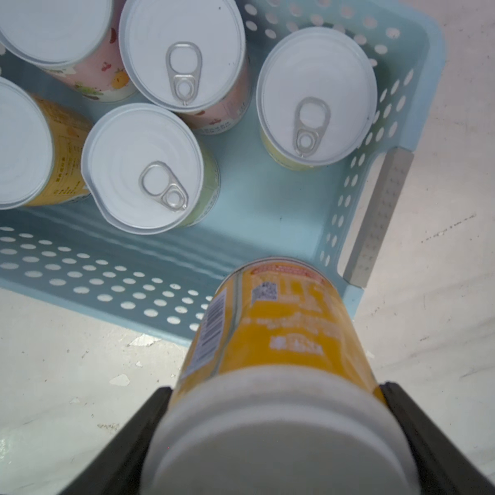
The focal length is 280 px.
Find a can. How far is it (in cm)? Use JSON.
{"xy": [182, 38], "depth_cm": 16.7}
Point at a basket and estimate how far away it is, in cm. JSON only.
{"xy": [53, 253], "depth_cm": 20.5}
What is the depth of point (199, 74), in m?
0.17
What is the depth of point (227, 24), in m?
0.17
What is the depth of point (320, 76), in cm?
17.1
